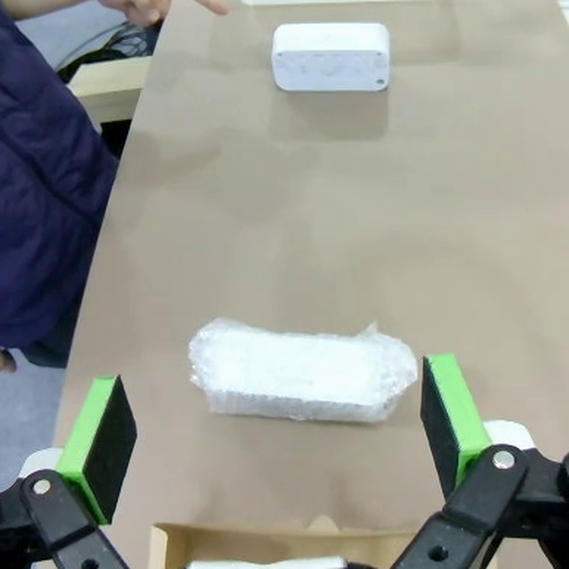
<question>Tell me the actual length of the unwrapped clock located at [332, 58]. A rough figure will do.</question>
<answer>13 cm</answer>
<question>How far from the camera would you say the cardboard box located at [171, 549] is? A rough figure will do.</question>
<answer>35 cm</answer>
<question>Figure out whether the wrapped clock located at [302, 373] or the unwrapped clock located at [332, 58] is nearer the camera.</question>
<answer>the wrapped clock</answer>
